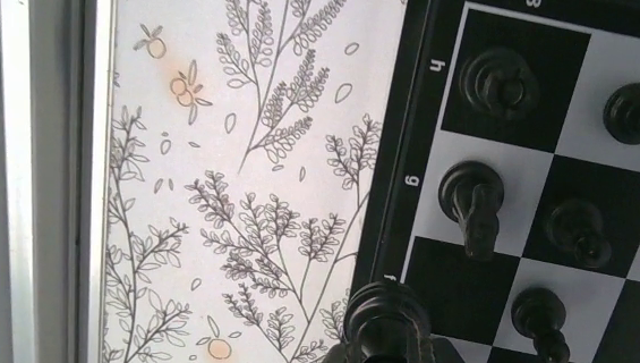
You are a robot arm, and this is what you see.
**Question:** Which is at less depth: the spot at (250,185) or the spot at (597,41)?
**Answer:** spot at (597,41)

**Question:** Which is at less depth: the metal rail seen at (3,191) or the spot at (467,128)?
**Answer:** spot at (467,128)

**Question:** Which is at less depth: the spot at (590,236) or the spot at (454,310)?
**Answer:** spot at (590,236)

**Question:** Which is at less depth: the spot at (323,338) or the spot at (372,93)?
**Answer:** spot at (372,93)

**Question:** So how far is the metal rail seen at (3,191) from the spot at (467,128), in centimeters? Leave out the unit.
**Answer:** 15

